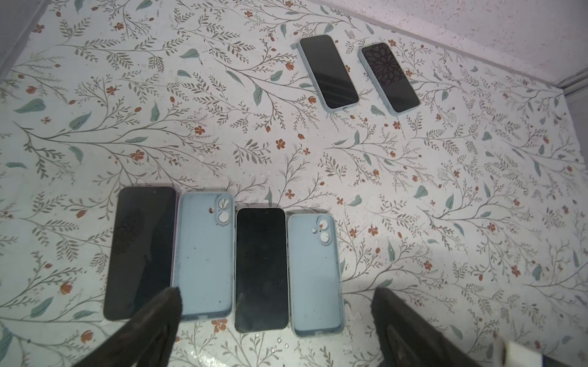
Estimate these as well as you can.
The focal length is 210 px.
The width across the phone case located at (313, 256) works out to 7.5 cm.
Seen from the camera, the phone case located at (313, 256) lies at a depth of 29.9 cm.
